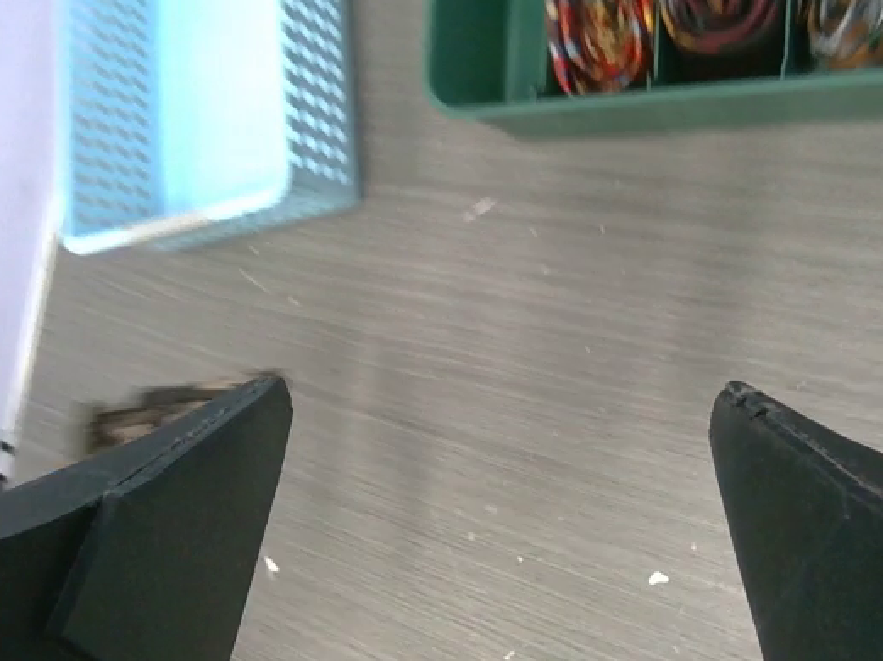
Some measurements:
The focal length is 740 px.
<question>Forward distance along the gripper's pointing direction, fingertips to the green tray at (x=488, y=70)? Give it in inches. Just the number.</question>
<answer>12.2</answer>
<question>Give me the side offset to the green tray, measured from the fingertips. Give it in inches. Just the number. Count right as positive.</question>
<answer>-0.3</answer>
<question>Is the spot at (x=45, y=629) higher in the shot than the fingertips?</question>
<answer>no</answer>
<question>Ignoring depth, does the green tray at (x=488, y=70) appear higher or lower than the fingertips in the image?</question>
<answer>higher</answer>
